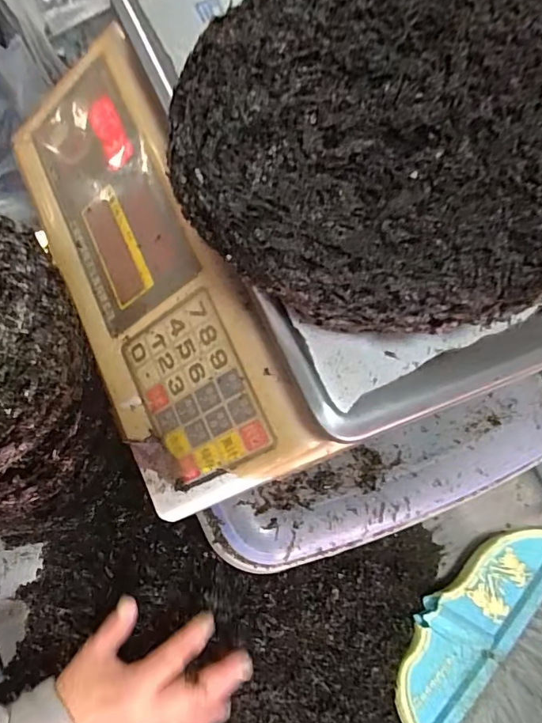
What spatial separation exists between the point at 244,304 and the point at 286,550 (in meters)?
0.177

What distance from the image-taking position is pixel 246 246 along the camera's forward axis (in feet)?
0.788

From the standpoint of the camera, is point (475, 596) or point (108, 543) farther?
point (475, 596)

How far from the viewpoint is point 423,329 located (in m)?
0.250

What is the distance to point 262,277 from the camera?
241 mm

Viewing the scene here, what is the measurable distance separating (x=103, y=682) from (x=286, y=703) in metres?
0.178

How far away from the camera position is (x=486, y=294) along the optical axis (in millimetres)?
257

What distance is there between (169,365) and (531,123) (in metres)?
0.221

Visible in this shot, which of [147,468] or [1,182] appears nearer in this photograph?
[147,468]

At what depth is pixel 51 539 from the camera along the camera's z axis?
0.434m

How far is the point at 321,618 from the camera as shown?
0.423m

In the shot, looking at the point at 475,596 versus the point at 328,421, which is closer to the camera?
the point at 328,421

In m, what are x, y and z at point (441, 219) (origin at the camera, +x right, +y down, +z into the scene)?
(0.073, -0.061, 0.268)

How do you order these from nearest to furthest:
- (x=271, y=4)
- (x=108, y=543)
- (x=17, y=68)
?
(x=271, y=4) < (x=108, y=543) < (x=17, y=68)

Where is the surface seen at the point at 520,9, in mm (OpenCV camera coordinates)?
(115, -169, 313)

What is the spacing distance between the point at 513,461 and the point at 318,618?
201mm

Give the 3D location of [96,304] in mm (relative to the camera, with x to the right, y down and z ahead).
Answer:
(-129, -37, 342)

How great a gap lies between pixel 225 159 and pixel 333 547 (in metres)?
0.266

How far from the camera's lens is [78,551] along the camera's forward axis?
42.1 centimetres

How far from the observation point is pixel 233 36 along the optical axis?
285 millimetres

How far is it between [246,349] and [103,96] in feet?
0.705

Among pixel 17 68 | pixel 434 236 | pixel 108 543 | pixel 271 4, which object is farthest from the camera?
pixel 17 68

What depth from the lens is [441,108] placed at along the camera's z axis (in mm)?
289
